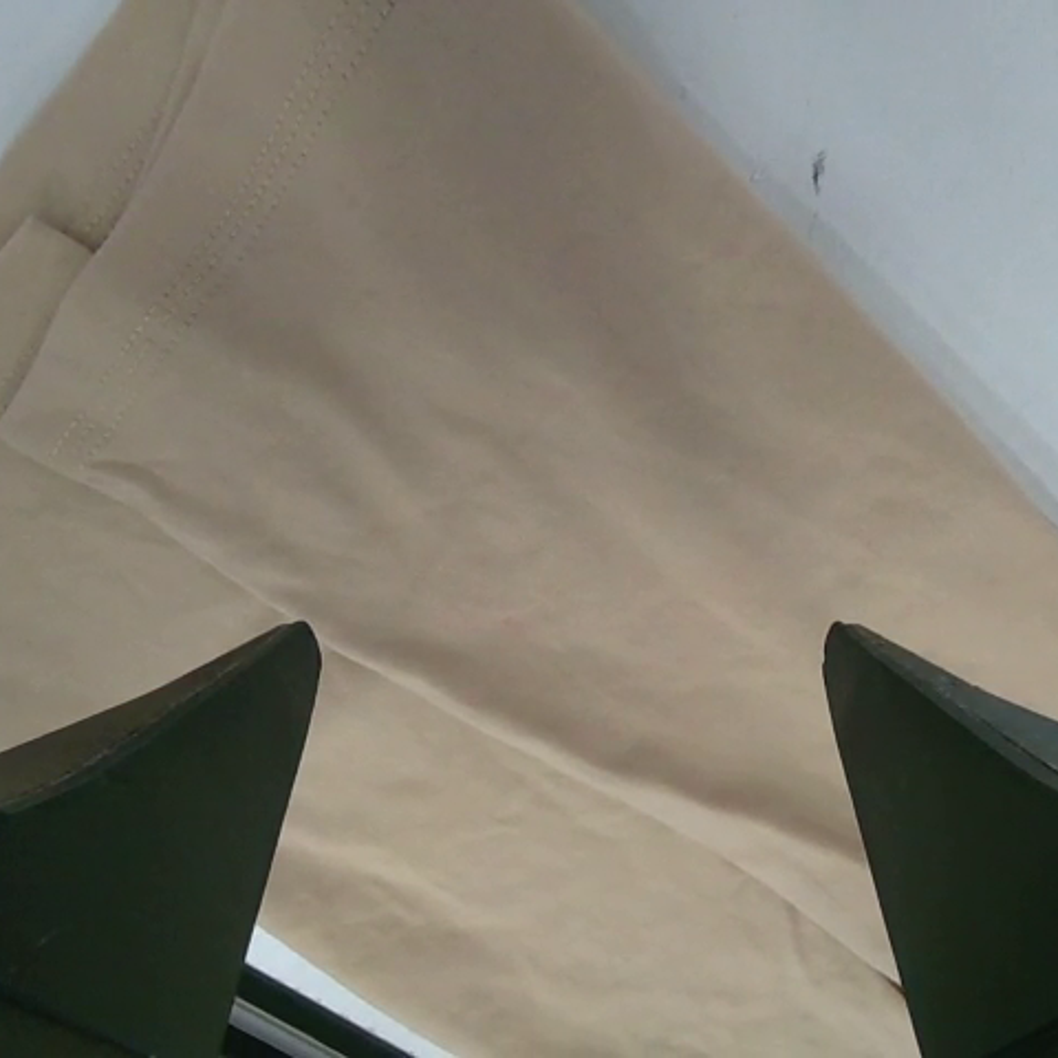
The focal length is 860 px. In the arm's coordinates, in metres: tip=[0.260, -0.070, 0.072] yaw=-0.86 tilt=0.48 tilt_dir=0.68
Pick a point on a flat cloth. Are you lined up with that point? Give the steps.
Flat cloth: at (527, 554)
Where the gripper would land: (554, 507)
Offset right in the picture ≈ -0.006 m
Offset up in the picture ≈ -0.012 m
Picture right, in the arm's axes = (cos(yaw), sin(yaw)) = (cos(-0.86), sin(-0.86)) = (0.652, -0.758)
Picture up, in the arm's axes = (-sin(yaw), cos(yaw)) = (0.758, 0.652)
Move = offset right × picture right + offset up × picture up = -0.006 × (0.652, -0.758) + (-0.012) × (0.758, 0.652) = (-0.013, -0.003) m
New position = tip + move = (0.260, -0.070) + (-0.013, -0.003) = (0.247, -0.073) m
Distance to move = √((-0.013)² + (-0.003)²) = 0.013 m
Lined up (within 0.02 m)? 0.013 < 0.02, so yes
